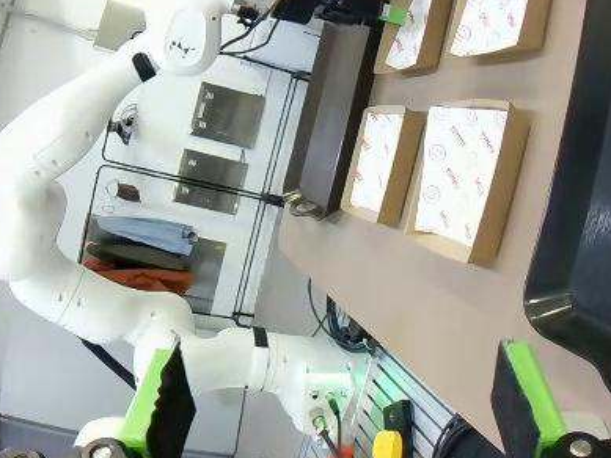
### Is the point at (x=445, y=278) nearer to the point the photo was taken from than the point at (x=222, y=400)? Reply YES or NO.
YES

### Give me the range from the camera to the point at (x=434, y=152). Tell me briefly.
Estimated at 22.1in.

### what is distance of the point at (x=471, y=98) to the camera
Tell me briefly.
Its depth is about 21.9in.

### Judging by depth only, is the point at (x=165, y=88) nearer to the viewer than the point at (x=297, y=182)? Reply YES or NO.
NO

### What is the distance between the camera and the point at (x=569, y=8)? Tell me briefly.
It's roughly 16.6in from the lens.

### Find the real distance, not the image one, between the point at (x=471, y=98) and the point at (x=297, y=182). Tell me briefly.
The distance is about 22.5in.

